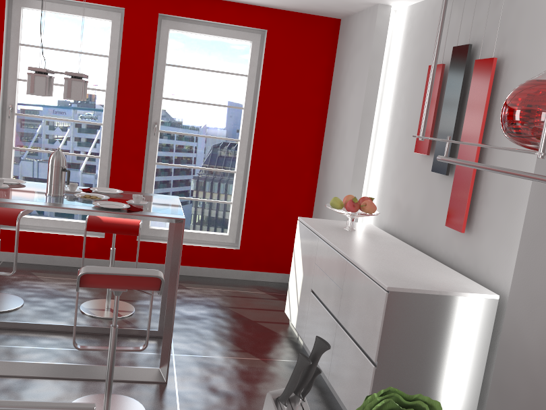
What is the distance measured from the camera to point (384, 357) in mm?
3019

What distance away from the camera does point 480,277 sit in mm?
3400

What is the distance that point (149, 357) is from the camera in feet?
12.6

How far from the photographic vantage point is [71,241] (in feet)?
18.1

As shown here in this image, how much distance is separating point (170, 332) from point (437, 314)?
1.50 m

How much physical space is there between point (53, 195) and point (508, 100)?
9.59 feet

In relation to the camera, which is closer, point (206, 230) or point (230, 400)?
point (230, 400)

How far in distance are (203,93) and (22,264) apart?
2.32m

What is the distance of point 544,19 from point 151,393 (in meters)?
2.89

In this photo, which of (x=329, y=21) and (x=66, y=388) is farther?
(x=329, y=21)

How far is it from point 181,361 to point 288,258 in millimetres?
2315

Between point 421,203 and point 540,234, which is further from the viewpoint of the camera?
point 421,203

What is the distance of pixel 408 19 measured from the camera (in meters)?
4.71

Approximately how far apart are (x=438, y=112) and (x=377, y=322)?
67.1 inches

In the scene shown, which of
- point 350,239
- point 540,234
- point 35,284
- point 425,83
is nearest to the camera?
point 540,234

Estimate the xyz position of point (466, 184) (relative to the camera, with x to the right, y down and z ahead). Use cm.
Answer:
(112, -12, 352)

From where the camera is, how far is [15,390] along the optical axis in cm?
318

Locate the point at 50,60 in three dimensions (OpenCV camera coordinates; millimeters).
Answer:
(-2007, -1307, 5335)

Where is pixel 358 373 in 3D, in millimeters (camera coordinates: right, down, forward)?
(454, 897, 3201)

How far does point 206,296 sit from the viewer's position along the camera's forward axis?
523cm

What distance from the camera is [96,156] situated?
5555 millimetres

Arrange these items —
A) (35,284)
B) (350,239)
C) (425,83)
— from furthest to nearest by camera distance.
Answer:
(35,284) > (425,83) > (350,239)

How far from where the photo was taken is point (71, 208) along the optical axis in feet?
10.6
